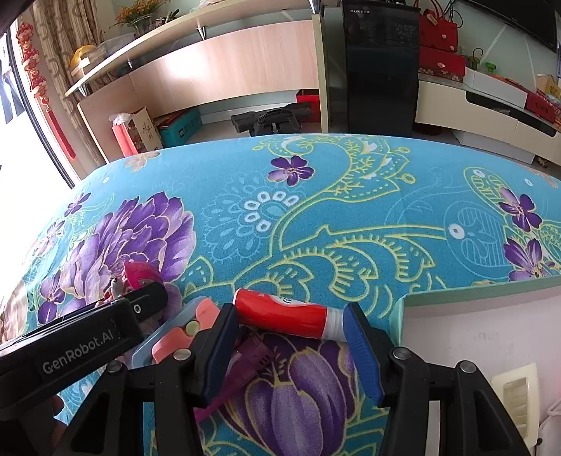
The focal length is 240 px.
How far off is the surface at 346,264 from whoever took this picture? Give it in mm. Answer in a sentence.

The camera sees the surface at 346,264 at a depth of 153 millimetres.

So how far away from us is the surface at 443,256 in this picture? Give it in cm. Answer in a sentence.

Along the camera's viewing axis, the surface at 443,256 is 14.1 centimetres out.

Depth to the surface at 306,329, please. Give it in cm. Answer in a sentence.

The camera sees the surface at 306,329 at a depth of 11.9 centimetres.

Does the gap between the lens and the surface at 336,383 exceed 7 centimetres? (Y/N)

Y

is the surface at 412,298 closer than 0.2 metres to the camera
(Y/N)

Y

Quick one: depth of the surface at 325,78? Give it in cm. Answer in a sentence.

The distance between the lens and the surface at 325,78 is 67.8 centimetres.

